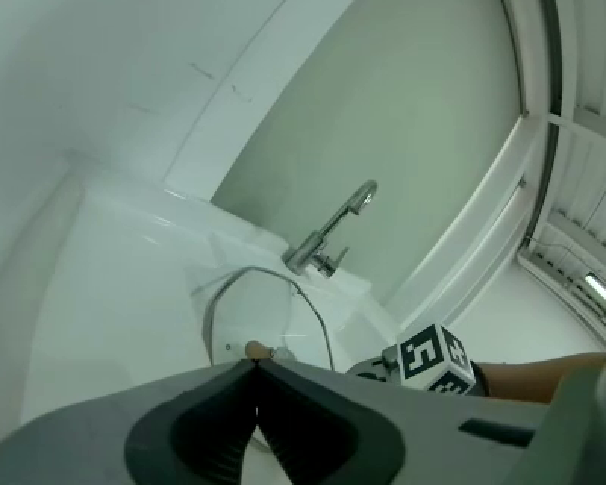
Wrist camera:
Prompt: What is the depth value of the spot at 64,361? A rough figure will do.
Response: It's about 0.10 meters away.

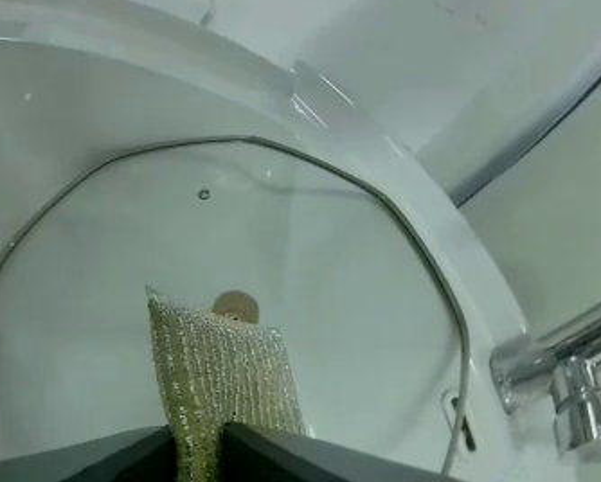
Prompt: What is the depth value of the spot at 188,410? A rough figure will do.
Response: It's about 0.08 meters away.

